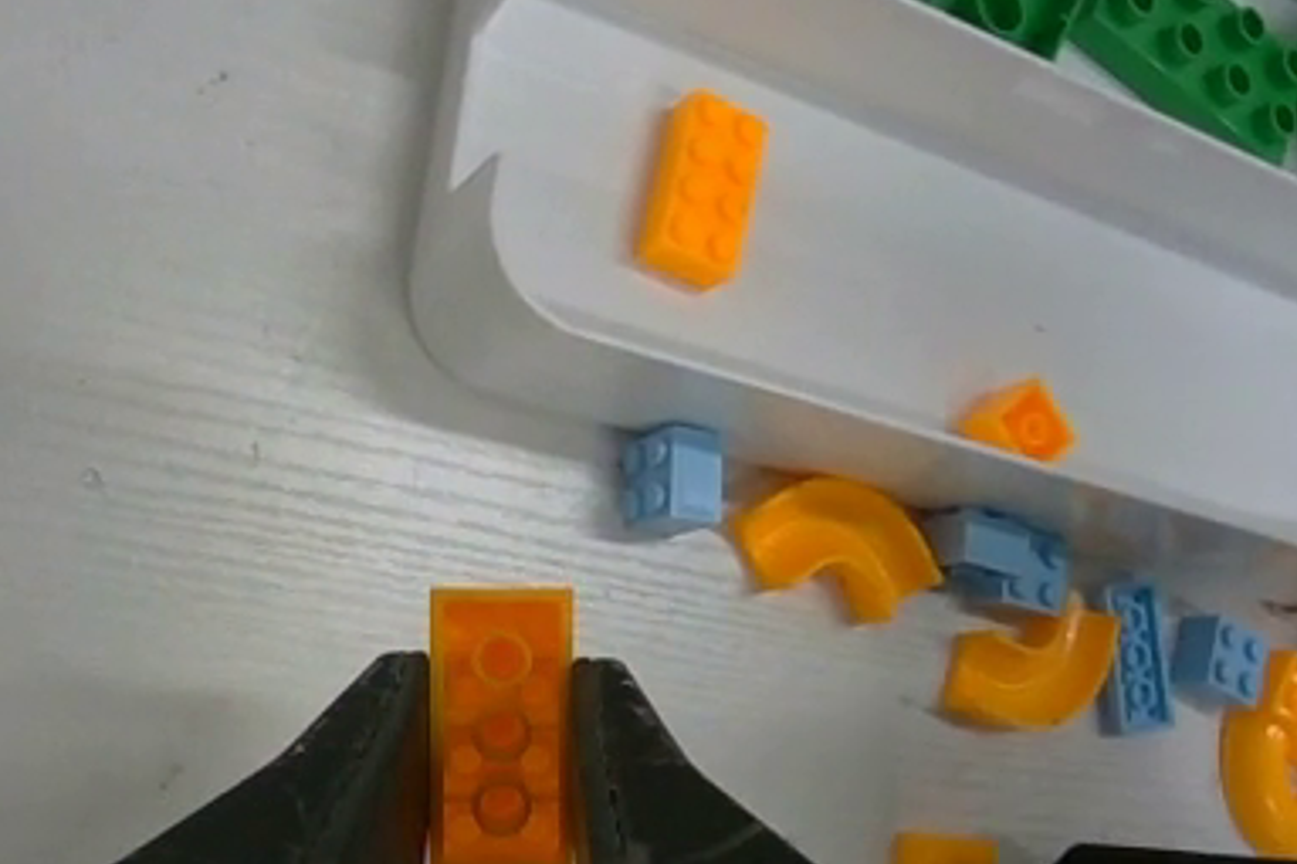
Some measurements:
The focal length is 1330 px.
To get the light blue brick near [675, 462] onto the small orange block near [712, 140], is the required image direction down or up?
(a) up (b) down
(a)

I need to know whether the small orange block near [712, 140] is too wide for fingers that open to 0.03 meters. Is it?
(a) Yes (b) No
(b)

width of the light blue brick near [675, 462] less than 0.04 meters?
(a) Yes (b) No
(a)

